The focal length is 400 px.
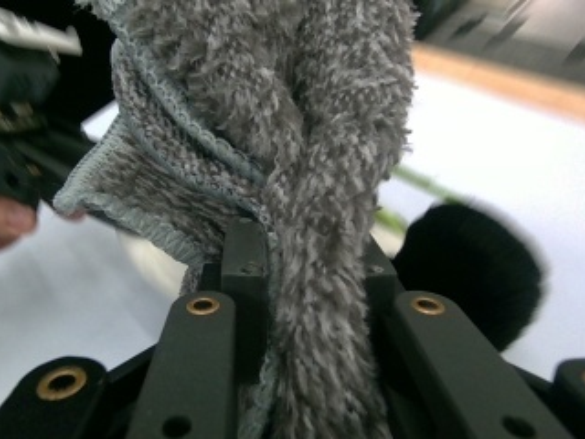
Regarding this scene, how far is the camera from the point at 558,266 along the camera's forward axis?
0.29m

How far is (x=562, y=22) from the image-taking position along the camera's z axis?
148.4cm

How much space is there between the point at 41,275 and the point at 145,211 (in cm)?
33.1

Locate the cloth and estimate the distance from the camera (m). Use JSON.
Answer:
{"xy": [311, 183], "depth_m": 0.083}

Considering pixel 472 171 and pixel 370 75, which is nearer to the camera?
pixel 370 75

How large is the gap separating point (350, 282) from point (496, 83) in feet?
1.44

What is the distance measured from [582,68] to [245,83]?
1.61m

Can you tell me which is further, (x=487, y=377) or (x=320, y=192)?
(x=320, y=192)

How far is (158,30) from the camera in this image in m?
0.09

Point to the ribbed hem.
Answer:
(130, 216)

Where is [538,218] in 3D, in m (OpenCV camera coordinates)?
(0.182, -0.001, 0.311)

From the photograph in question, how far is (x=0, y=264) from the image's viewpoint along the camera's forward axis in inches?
14.74

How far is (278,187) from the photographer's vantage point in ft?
0.29

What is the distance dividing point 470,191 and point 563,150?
86 millimetres

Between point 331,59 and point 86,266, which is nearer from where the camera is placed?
point 331,59

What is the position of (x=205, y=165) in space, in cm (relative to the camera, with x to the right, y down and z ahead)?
(-2.1, -1.3, 9.5)

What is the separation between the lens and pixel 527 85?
428mm

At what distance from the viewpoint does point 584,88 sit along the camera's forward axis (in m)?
1.28

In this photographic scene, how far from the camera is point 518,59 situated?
140.5 cm
